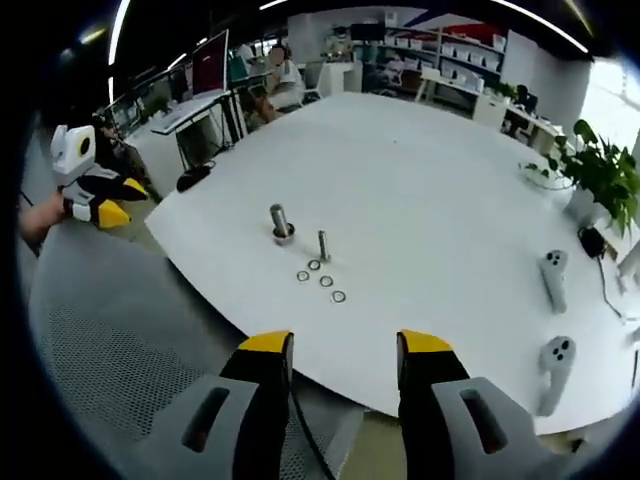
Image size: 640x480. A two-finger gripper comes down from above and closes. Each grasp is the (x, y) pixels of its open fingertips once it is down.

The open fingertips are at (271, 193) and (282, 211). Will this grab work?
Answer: No

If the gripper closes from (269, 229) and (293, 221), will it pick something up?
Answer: Yes

